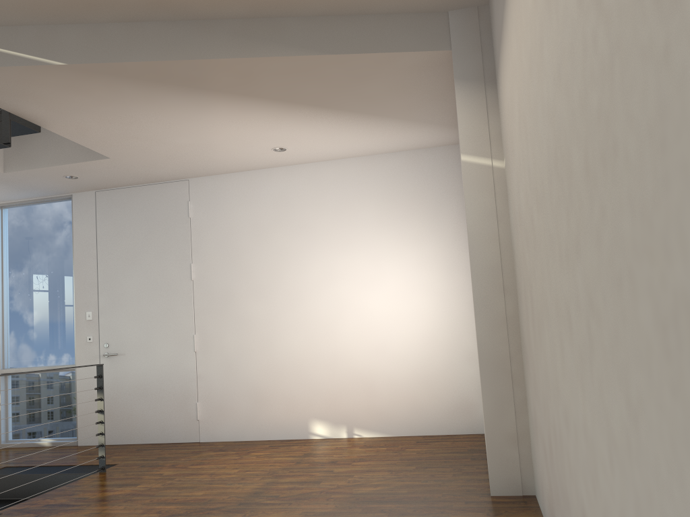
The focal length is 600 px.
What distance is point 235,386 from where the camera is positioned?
15.9ft

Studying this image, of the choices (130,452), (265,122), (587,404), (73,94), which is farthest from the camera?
(130,452)

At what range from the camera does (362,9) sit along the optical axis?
9.77 ft

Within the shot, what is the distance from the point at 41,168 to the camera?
14.9 feet

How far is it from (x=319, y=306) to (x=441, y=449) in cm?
147

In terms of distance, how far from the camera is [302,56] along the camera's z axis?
2989mm

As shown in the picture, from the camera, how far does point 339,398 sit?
4649 mm

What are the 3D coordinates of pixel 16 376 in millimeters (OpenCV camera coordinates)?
(-2959, 924, 5382)

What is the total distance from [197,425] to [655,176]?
4677mm

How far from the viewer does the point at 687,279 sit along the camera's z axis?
1.97 feet

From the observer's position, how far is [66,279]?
209 inches

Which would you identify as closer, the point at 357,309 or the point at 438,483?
the point at 438,483

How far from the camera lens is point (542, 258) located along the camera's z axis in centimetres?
175

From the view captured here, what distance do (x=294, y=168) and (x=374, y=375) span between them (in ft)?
5.88

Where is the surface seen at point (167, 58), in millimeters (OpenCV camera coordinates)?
(-874, -1064, 2942)

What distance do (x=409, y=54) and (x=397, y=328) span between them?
219 cm

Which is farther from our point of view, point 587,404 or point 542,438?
point 542,438

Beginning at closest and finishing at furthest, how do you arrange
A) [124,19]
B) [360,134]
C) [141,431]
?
[124,19], [360,134], [141,431]

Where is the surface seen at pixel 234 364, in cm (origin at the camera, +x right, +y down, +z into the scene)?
(-89, 73, 485)

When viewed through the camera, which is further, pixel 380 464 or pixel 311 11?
pixel 380 464

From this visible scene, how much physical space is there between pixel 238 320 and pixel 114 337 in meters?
1.13

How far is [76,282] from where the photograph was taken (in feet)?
17.1

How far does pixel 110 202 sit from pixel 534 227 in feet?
14.0
